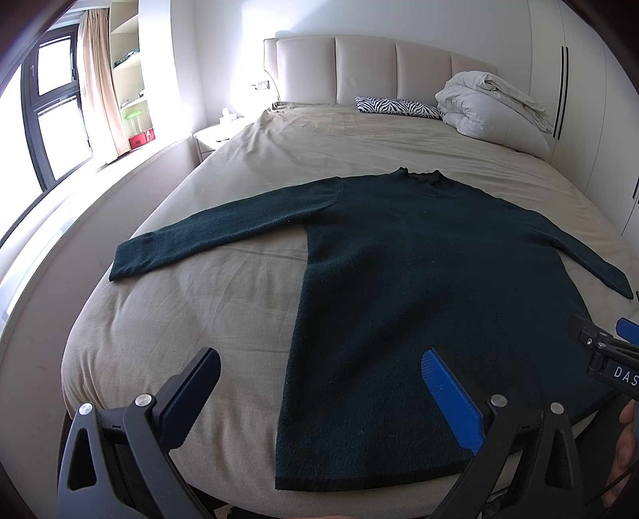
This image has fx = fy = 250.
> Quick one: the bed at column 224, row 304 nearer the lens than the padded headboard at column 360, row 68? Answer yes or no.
Yes
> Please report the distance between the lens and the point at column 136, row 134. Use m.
Around 1.301 m
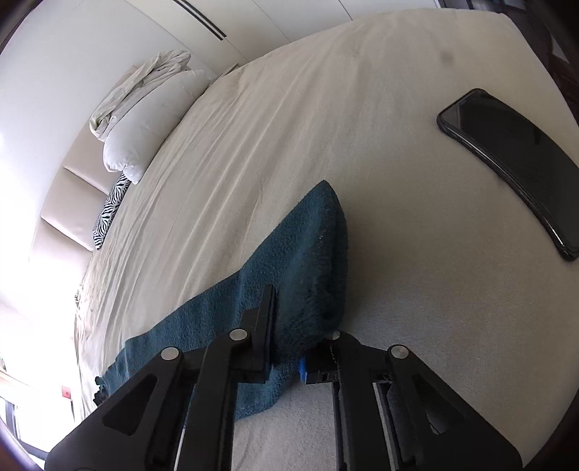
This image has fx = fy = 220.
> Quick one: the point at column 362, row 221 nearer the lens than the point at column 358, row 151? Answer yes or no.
Yes
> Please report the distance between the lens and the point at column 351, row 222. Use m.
Around 0.147 m
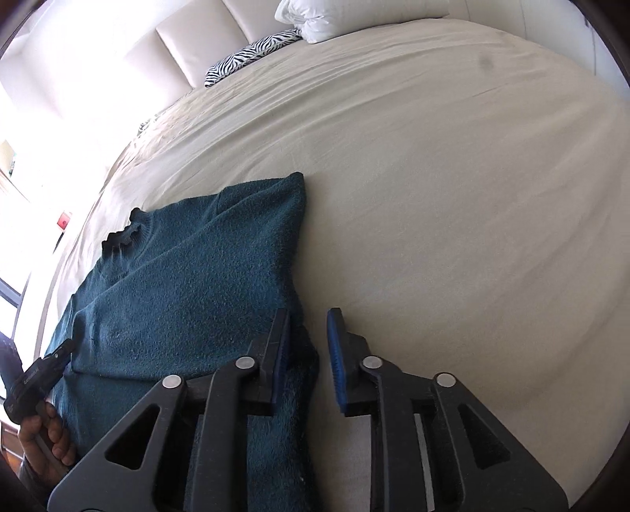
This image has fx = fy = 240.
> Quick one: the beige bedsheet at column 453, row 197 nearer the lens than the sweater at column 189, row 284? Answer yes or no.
Yes
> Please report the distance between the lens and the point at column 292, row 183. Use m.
Around 0.183 m
